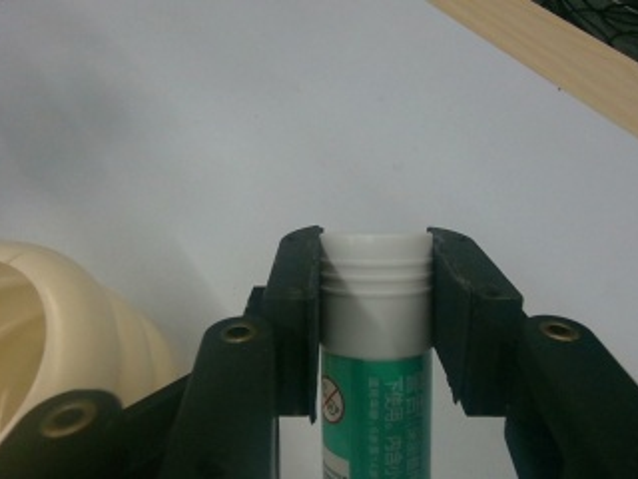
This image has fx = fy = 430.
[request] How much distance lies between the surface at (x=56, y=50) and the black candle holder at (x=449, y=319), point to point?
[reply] not in the image
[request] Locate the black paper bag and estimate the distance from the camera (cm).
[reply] black paper bag not visible
[request] Distance, the surface at (x=26, y=94) to the surface at (x=533, y=416)?
[reply] 41.7 cm
[request] Which is closer to where the photo was taken from, the surface at (x=248, y=192) or the green-and-white tube?
[reply] the green-and-white tube
[request] How far is the surface at (x=220, y=372) from where the picture was taken?
[reply] 6.0 cm
